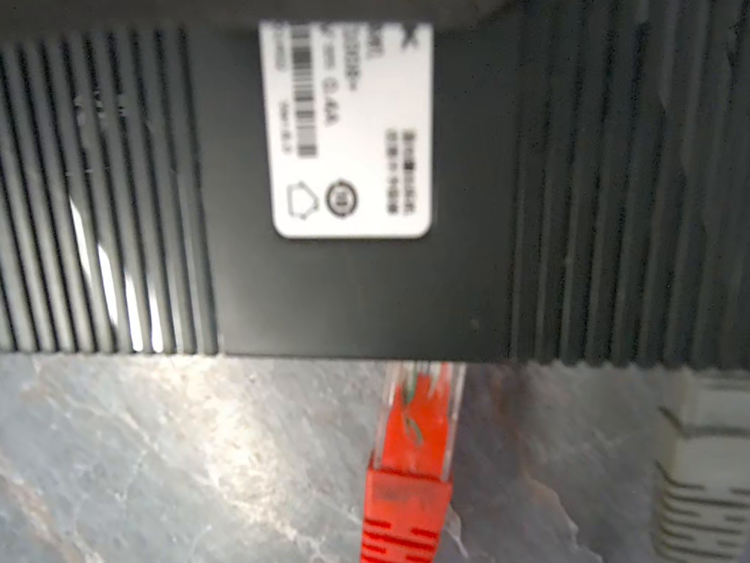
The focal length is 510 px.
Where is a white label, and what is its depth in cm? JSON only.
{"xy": [344, 74], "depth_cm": 5.7}
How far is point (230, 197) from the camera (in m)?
0.062
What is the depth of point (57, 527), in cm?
11.8
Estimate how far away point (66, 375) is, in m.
0.106
